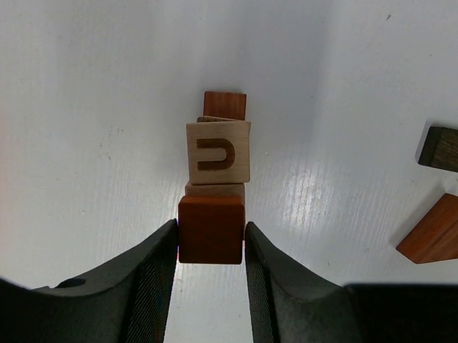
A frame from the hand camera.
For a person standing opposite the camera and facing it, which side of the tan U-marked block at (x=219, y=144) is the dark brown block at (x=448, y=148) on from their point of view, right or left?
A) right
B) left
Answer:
B
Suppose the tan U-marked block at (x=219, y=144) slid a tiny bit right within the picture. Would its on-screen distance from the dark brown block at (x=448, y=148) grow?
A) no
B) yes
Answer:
A
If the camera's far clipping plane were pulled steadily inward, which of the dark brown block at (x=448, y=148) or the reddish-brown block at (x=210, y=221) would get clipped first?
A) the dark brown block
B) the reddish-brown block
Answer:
A
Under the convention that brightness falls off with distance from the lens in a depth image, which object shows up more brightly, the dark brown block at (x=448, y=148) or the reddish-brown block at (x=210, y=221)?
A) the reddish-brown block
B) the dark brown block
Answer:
A
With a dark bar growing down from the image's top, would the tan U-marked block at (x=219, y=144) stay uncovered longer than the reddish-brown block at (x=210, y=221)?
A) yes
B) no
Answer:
B
